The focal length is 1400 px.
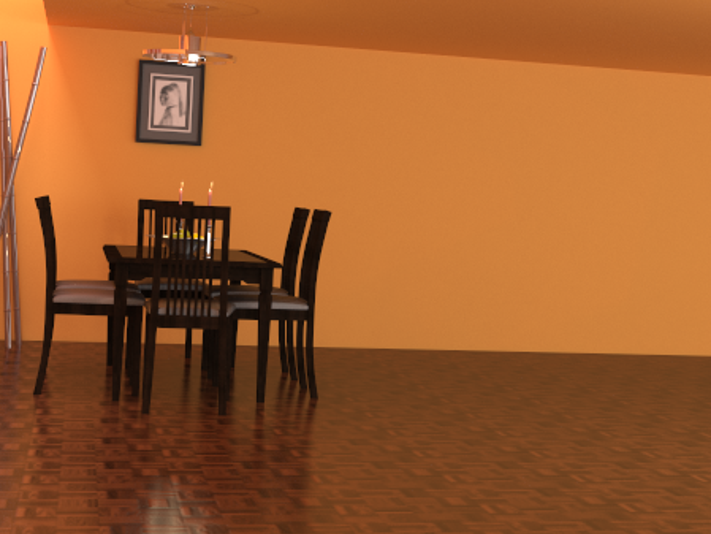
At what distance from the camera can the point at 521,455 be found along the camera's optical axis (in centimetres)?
483

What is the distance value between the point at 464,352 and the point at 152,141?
84.0 inches

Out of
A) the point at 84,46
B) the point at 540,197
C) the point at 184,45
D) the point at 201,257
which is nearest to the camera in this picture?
the point at 201,257

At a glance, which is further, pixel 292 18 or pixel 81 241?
pixel 81 241

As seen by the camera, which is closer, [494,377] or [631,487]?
[631,487]

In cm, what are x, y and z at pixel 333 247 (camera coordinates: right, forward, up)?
(-12, 806, 11)

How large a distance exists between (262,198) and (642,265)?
2338mm

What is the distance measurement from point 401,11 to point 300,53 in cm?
169

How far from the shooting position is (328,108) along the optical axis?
26.3 ft

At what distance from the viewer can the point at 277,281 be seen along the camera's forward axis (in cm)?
801

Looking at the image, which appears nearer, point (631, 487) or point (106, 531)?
point (106, 531)

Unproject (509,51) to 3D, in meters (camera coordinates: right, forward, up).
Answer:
(0.85, 7.72, 1.19)

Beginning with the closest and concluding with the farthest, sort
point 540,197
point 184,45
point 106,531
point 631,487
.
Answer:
1. point 106,531
2. point 631,487
3. point 184,45
4. point 540,197

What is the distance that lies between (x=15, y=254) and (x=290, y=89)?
1759 millimetres

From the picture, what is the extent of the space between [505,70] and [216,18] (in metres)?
1.99

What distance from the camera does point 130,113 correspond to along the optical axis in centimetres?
780

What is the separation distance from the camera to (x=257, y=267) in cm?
574

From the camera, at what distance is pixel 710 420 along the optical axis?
5.83m

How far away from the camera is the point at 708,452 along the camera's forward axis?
199 inches

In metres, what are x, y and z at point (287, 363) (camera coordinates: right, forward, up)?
(-0.33, 6.85, -0.47)

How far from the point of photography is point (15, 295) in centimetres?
751

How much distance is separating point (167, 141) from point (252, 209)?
0.61m

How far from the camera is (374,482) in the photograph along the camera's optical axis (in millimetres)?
4274
